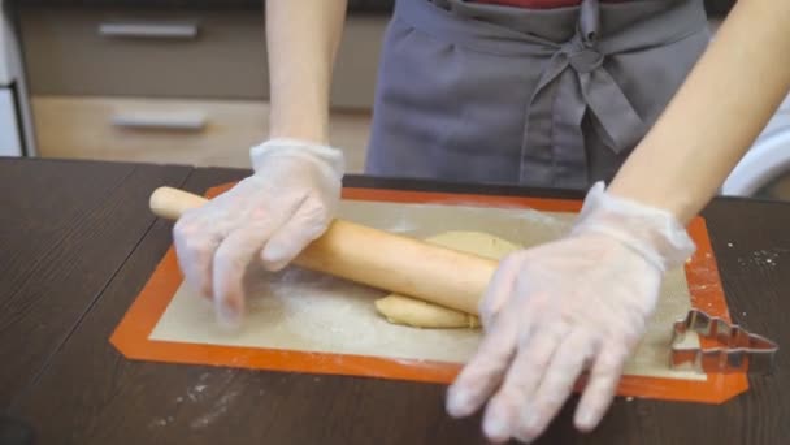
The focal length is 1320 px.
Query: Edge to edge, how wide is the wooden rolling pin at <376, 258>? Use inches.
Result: 1.4in.
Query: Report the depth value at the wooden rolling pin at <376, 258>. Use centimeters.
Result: 90.0cm.
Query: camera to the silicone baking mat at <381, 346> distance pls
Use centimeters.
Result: 85.9cm.
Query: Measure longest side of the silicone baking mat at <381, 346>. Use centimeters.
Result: 39.9cm.
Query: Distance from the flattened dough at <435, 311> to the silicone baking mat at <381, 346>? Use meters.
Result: 0.049m.
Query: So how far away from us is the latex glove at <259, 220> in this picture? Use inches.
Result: 35.0in.
